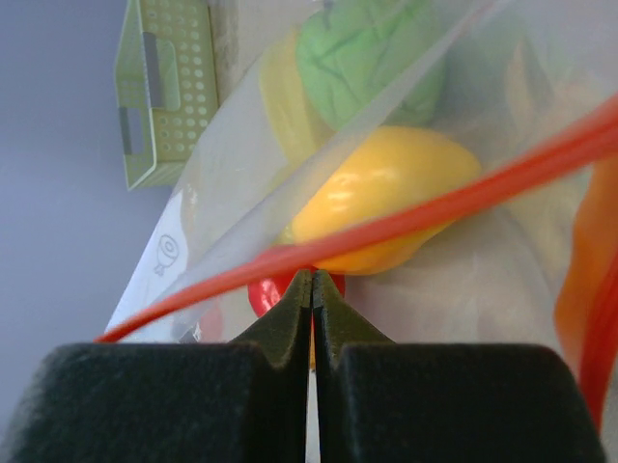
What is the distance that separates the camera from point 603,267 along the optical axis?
136mm

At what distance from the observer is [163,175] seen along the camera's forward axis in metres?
0.507

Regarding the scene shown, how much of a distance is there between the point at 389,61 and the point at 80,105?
69.8 cm

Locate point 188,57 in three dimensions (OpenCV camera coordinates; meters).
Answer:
(-0.148, -0.209, 0.439)

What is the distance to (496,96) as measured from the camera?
16.6 cm

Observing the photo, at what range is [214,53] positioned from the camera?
0.454 m

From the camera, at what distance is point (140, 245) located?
0.742 meters

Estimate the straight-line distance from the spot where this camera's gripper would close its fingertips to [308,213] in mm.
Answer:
39

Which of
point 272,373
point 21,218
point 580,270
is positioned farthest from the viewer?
point 21,218

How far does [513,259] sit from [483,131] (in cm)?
6.0

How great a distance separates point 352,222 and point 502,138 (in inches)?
2.99

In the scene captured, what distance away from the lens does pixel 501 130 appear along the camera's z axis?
166mm

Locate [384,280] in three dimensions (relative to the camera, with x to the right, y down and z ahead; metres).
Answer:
(0.044, 0.028, 0.244)

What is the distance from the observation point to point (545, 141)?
0.495 feet

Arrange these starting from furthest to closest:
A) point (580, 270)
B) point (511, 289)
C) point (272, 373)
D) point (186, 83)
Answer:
1. point (186, 83)
2. point (511, 289)
3. point (580, 270)
4. point (272, 373)

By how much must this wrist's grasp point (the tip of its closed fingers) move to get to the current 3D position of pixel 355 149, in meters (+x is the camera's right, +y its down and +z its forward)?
(0.019, -0.054, 0.018)

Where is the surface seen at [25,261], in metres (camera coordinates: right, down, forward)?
(-0.503, 0.044, 0.650)

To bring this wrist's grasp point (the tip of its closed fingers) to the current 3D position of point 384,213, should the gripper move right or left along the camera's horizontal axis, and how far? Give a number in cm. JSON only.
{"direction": "right", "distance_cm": 3.0}

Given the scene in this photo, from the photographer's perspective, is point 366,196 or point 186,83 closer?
point 366,196

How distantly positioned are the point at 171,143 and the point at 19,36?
45.7 cm

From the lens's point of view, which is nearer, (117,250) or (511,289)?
(511,289)

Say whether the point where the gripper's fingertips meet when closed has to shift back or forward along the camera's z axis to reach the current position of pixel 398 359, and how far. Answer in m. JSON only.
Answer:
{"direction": "back", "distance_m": 0.116}

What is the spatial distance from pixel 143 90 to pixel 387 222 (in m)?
0.653

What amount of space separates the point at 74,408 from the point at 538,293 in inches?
6.82

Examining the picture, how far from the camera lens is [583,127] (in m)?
0.138

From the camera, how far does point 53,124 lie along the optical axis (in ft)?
2.169
